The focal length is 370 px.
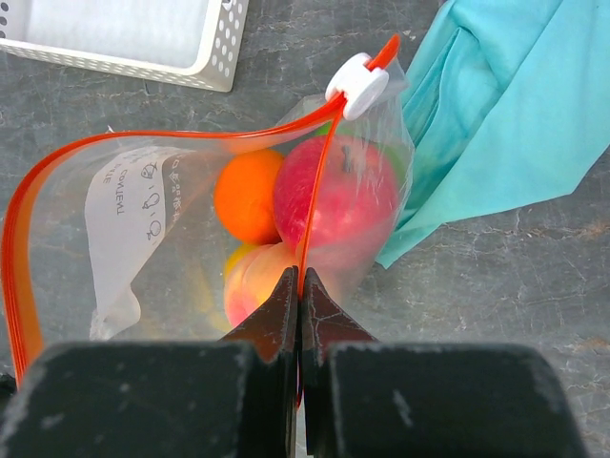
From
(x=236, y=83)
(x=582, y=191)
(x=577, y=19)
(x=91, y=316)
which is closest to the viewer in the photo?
(x=577, y=19)

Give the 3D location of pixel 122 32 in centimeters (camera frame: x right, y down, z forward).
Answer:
(-19.3, -20.9, 39.0)

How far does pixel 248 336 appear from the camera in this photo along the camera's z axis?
82mm

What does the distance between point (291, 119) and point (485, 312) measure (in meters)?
0.25

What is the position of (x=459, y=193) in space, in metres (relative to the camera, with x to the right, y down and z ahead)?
(0.129, -0.031, 0.308)

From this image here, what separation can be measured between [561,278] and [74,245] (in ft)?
1.64

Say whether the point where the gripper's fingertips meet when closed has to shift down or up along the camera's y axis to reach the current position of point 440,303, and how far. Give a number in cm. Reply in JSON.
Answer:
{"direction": "down", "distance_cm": 5.2}

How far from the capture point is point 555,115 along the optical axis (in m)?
0.29

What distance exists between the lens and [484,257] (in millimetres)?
335

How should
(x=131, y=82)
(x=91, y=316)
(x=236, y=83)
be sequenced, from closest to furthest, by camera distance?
1. (x=236, y=83)
2. (x=131, y=82)
3. (x=91, y=316)

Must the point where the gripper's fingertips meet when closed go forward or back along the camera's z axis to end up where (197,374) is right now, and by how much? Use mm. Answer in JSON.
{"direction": "back", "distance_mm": 117}

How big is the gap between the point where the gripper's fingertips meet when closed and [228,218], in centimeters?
15.4

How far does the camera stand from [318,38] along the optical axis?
352 mm

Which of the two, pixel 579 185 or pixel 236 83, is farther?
pixel 236 83

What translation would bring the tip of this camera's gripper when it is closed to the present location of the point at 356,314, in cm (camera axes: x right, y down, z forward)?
(5.3, 6.5, 21.3)

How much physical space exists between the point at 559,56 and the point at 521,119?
49mm

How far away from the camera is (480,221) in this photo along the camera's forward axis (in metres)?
0.33

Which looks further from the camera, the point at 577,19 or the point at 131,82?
the point at 131,82

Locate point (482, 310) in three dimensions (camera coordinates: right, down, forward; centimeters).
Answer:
(16.3, 7.4, 33.9)

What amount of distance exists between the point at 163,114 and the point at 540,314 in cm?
41.5

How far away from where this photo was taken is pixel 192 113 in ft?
1.26

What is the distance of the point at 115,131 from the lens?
1.322ft

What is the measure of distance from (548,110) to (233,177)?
9.89 inches

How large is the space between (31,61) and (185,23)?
19.6cm

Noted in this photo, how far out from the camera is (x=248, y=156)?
11.28 inches

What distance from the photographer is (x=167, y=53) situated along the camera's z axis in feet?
1.25
